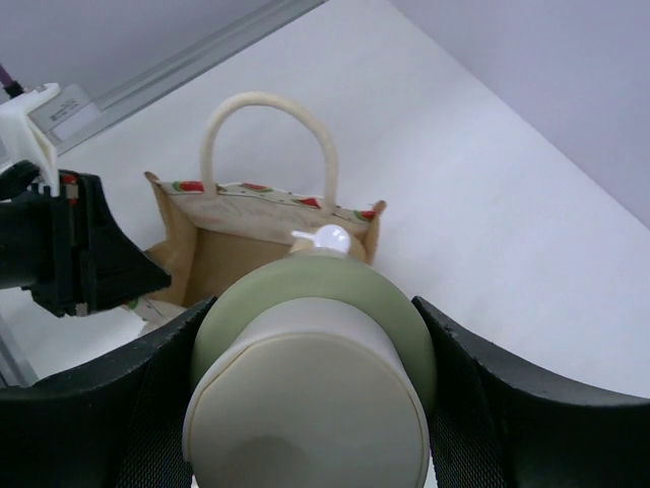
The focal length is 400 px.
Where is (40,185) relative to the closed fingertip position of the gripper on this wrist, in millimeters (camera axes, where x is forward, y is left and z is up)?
(103, 179, 60)

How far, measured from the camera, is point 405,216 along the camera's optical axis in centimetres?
52.0

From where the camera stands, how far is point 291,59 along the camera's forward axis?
1.950ft

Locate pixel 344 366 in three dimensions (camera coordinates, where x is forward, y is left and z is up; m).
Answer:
(0.072, -0.004, -0.022)

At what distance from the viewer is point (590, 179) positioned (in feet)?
1.810

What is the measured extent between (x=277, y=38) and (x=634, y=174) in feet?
1.742

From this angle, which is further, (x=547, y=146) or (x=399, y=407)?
(x=547, y=146)

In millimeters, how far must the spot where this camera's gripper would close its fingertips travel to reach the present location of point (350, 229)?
245

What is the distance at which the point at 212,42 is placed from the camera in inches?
25.00

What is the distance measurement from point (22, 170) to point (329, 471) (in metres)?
0.270

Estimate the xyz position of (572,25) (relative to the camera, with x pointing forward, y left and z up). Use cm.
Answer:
(45.2, -28.5, 25.5)

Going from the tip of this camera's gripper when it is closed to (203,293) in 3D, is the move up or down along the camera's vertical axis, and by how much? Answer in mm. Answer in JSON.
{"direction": "down", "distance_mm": 34}

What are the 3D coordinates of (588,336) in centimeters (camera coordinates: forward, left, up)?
(48.0, -32.2, -10.8)

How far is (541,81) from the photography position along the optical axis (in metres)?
0.522

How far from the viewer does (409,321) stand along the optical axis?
0.342 feet

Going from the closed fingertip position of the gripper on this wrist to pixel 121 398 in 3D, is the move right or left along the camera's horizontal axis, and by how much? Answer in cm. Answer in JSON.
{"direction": "left", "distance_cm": 3.1}

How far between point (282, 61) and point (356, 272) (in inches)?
22.37

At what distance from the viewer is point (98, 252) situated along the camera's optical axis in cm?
28.4

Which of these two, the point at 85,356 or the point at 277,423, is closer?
the point at 277,423

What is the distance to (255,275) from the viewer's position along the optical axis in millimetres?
108

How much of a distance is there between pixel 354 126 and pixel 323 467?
53.4cm

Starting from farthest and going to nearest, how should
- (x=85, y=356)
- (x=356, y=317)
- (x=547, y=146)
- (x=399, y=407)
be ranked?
(x=547, y=146), (x=85, y=356), (x=356, y=317), (x=399, y=407)

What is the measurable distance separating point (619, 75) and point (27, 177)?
578mm

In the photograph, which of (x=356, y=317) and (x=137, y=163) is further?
(x=137, y=163)

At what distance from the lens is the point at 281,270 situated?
106mm

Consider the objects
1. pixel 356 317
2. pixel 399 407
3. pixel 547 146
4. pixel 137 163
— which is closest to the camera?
pixel 399 407

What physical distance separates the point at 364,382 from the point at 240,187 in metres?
0.311
